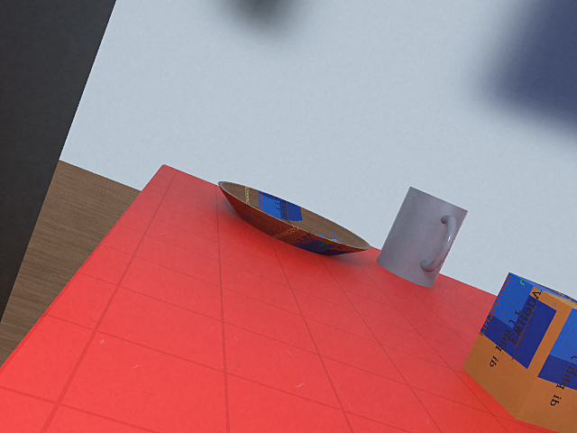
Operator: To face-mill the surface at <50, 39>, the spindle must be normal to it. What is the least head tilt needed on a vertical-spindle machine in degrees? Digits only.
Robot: 90
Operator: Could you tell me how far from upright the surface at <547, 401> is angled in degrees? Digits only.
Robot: 0
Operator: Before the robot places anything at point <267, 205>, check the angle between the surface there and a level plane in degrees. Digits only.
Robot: 34
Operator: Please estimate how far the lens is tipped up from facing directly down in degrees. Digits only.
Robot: 82
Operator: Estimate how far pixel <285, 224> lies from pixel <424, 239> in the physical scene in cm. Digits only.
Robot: 20.2
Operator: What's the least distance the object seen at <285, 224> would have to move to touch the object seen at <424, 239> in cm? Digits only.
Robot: 3.9
